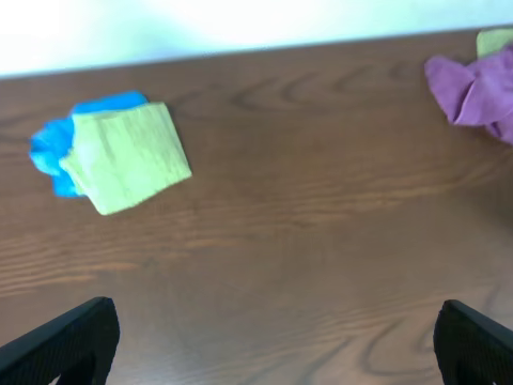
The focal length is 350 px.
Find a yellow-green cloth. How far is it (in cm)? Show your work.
Pixel: (124, 162)
Edges: (69, 173), (175, 133)
Apparent size = sqrt((175 - 69)^2 + (173 - 133)^2) = 113 px
True size: about 15.5 cm
Distance = focal length * true size / apparent size = 350 * 15.5 / 113 = 48.0 cm
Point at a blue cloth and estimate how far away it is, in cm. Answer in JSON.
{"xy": [52, 139], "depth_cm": 50.7}
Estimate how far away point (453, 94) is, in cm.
68.5
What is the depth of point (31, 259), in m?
0.49
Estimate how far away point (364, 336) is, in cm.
52.9
